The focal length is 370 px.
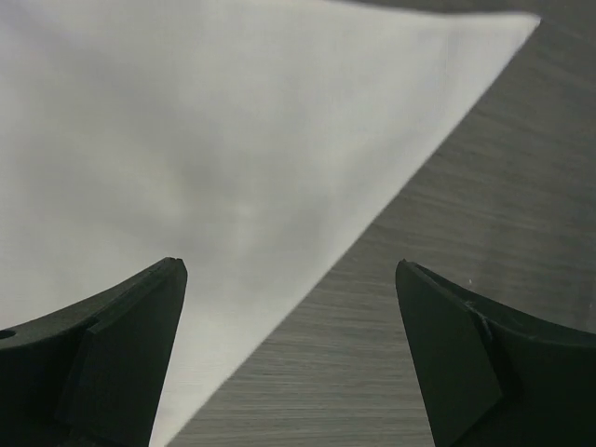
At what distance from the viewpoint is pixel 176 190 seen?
0.680 feet

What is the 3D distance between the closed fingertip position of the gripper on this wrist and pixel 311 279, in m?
0.094

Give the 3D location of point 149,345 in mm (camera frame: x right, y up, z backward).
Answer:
(-46, -37, -113)

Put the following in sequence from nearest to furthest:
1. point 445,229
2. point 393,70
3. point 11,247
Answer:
point 11,247 < point 393,70 < point 445,229

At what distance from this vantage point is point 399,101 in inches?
9.97

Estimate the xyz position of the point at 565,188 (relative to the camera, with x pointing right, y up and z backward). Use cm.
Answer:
(23.5, 3.3, -31.9)

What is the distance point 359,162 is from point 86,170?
0.537 feet

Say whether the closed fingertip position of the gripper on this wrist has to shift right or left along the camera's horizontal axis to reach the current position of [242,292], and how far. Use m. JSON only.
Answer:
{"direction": "left", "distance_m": 0.031}

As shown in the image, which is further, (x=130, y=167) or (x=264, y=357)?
(x=264, y=357)

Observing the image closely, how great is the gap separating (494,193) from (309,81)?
0.174 metres

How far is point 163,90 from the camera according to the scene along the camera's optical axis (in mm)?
202

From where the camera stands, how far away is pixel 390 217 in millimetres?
259

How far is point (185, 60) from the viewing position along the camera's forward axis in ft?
0.671

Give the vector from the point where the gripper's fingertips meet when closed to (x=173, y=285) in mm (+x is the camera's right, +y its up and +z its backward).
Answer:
(-43, -4, 14)

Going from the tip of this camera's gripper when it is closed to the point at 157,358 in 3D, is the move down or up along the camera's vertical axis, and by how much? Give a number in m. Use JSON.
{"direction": "down", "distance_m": 0.026}

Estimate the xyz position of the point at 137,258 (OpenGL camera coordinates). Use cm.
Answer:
(-9.0, -1.8, -20.3)

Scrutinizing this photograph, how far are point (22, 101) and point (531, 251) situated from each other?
1.217 feet

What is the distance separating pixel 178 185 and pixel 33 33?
0.100 metres

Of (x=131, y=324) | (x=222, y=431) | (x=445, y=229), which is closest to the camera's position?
(x=131, y=324)

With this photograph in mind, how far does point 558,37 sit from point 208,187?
312mm

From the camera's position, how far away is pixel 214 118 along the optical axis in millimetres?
212

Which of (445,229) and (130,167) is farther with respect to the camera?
(445,229)

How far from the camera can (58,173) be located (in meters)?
0.188

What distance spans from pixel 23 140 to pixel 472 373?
0.218 m

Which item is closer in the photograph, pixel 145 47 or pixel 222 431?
pixel 145 47

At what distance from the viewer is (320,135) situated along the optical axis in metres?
0.236

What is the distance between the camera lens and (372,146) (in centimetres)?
24.9
